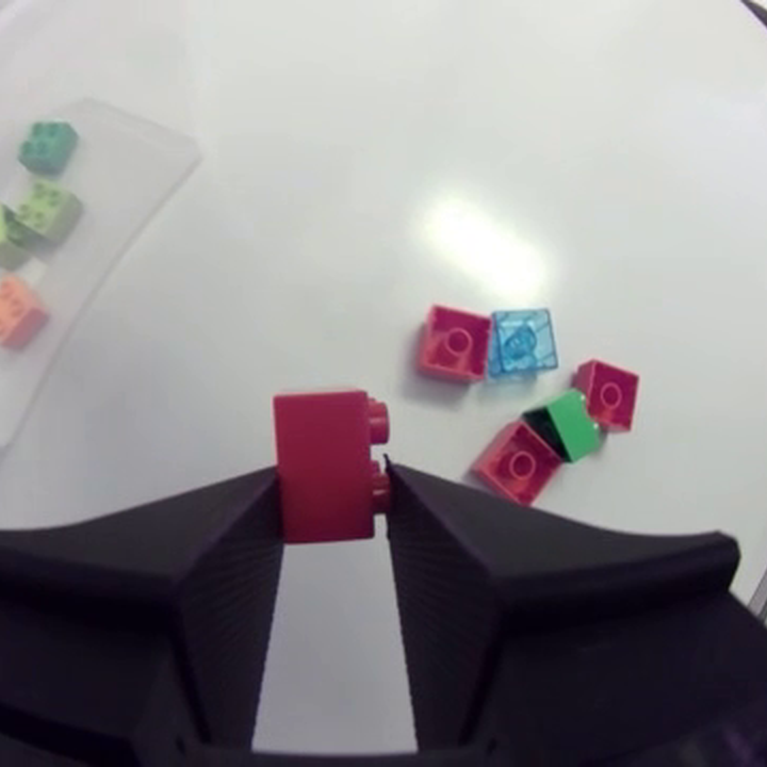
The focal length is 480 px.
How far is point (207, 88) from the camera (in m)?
0.292
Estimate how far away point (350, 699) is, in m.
0.205
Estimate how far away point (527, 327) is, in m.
0.231
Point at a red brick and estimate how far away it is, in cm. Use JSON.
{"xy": [329, 467], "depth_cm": 9.9}
